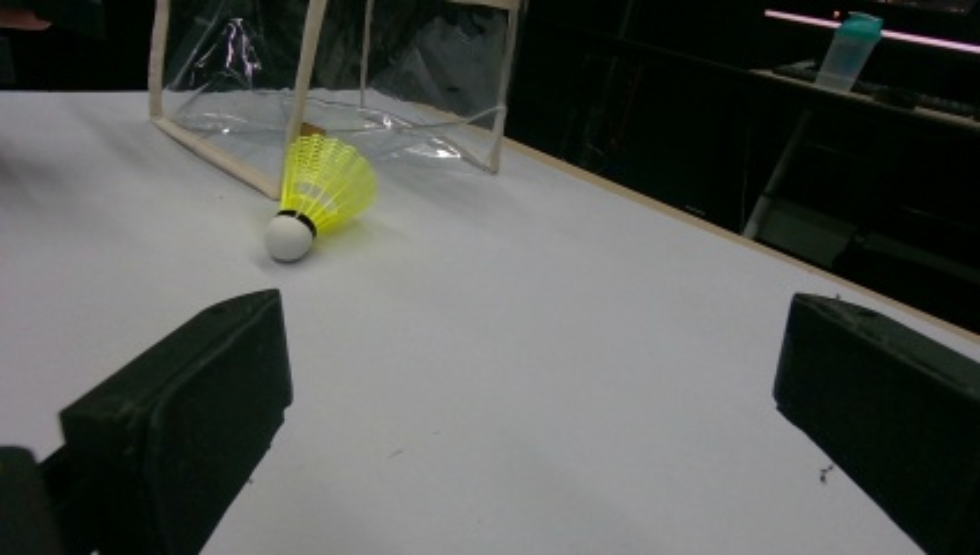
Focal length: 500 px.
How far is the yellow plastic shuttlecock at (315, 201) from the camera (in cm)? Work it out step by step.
Real size ≈ 4.9 cm
Endpoints: (284, 193), (359, 213)
Apparent size = sqrt((359 - 284)^2 + (213 - 193)^2) = 78 px
Depth = focal length * real size / apparent size = 500 * 4.9 / 78 = 31.4 cm
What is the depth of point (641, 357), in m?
0.28
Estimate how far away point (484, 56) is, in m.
0.44
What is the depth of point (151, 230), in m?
0.30
